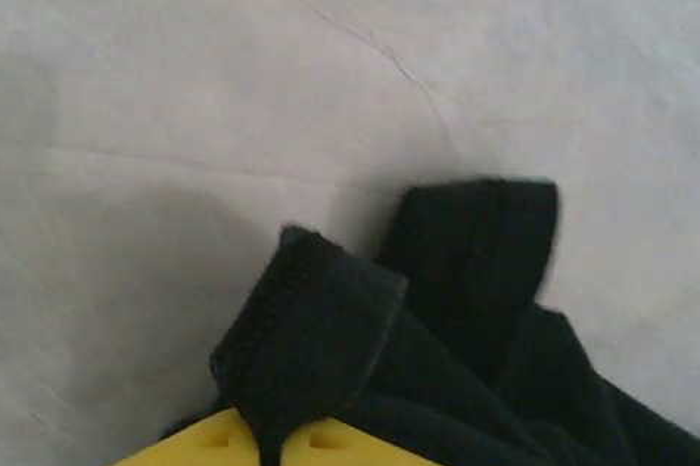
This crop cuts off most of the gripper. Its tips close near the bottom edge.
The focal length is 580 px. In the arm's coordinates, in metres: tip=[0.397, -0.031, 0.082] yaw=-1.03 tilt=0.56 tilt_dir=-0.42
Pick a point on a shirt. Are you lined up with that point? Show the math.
Shirt: pixel (313, 328)
Going straight down, the gripper lands at: (159, 331)
Error right in the image ≈ 0.005 m
Error up in the image ≈ 0.020 m
Image right, in the arm's axes = (cos(yaw), sin(yaw)) = (cos(-1.03), sin(-1.03)) = (0.515, -0.857)
Image up, in the arm's axes = (-sin(yaw), cos(yaw)) = (0.857, 0.515)
Move = error right × image right + error up × image up = 0.005 × (0.515, -0.857) + 0.020 × (0.857, 0.515) = (0.020, 0.006) m
Goal = tip + move = (0.397, -0.031) + (0.020, 0.006) = (0.417, -0.025) m
Distance to move = √(0.020² + 0.006²) = 0.021 m
Lined up (within 0.02 m)? 0.021 ≥ 0.02, so no
